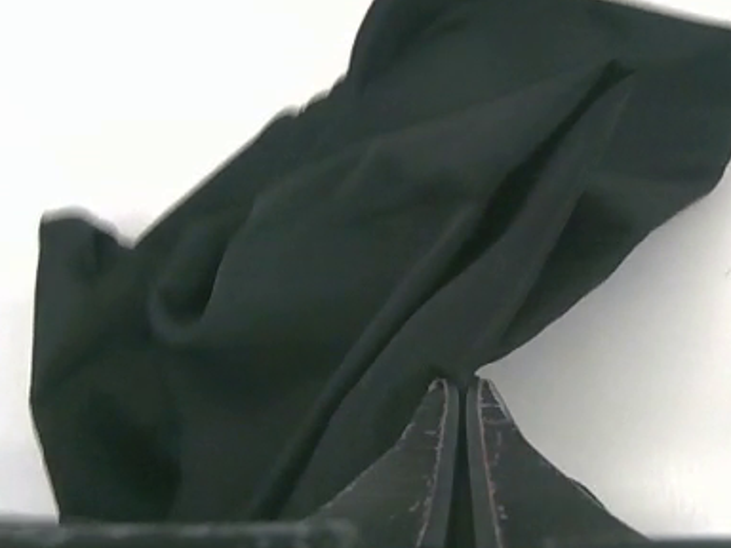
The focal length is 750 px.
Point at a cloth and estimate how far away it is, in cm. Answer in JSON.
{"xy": [231, 360], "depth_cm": 44.1}
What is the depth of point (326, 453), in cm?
40.5
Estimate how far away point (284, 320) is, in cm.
43.6
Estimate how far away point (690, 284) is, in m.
0.413
